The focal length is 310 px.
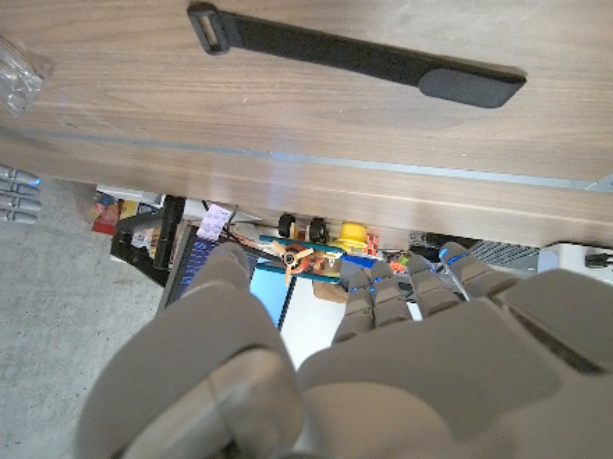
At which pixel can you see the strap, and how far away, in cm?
(353, 54), 19.2 cm

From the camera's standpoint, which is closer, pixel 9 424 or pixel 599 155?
pixel 599 155

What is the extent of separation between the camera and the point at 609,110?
18.5cm

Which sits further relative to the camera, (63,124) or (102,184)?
(102,184)

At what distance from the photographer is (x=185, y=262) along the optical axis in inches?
28.12

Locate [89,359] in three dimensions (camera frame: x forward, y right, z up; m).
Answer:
(1.249, -0.847, -0.474)

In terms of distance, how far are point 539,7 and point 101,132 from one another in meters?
0.477

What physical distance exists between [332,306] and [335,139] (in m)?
2.013

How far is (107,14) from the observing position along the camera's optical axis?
0.215 metres

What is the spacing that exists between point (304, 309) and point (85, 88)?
2.074 metres

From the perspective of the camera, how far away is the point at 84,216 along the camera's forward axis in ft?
3.809

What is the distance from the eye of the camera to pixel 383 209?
18.89 inches

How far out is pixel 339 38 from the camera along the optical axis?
0.603 ft

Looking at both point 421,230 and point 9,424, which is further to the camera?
point 9,424

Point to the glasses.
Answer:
(11,66)

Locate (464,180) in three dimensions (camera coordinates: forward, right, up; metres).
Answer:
(0.322, 0.169, 0.048)

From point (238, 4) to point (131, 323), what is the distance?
1526 millimetres

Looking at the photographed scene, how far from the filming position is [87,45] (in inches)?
9.89

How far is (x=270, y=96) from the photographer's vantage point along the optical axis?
0.260 meters
